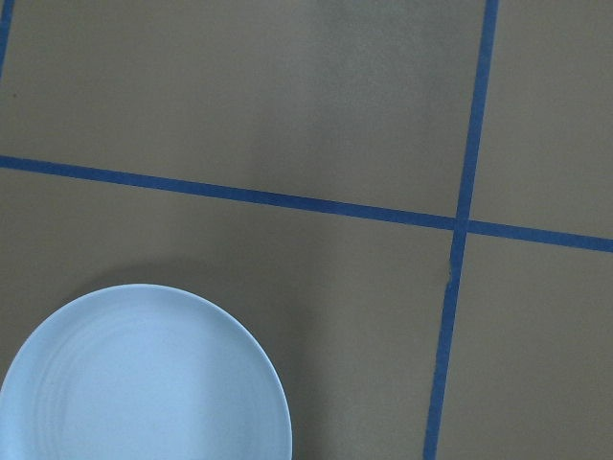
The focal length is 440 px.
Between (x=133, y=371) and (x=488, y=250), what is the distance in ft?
0.971

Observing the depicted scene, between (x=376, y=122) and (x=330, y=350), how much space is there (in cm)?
18.5

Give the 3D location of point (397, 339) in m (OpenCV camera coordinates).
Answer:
(0.070, 0.087, 0.346)

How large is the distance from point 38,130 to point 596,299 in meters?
0.468

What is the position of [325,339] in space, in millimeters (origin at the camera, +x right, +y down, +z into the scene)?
(14, 88, 349)

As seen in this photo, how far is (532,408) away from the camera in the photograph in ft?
1.111

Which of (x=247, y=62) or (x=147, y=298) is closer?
(x=147, y=298)

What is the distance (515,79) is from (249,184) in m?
0.227

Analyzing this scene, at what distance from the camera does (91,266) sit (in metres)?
0.362

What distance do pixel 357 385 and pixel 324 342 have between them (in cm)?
4.2

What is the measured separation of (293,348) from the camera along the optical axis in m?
0.350

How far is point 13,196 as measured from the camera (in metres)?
0.368

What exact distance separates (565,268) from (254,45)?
303 mm

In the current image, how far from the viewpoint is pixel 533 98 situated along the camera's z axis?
13.69 inches

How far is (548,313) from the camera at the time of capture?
341 millimetres

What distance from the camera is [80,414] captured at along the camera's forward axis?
353 millimetres

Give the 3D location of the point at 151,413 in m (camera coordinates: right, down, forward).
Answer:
(-0.123, 0.147, 0.351)

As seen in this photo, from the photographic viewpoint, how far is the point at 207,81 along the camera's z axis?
36.3cm

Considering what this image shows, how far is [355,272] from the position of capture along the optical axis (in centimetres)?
35.0
